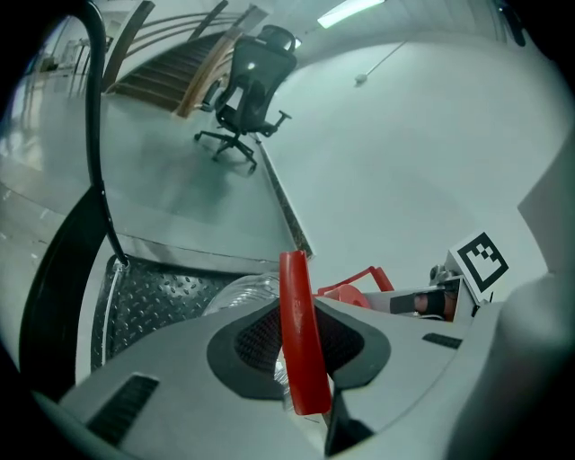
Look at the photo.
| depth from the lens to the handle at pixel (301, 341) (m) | 0.07 |
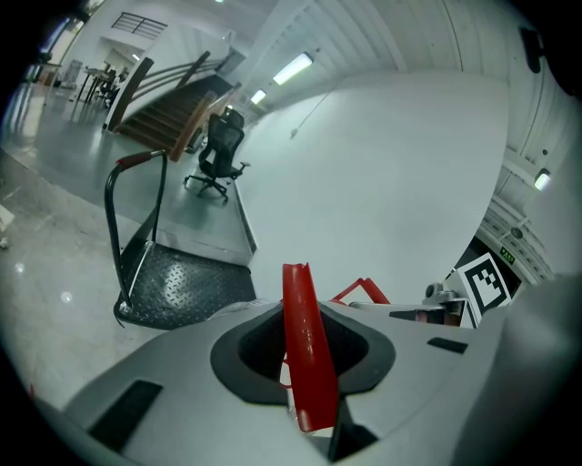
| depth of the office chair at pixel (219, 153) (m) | 1.35 |
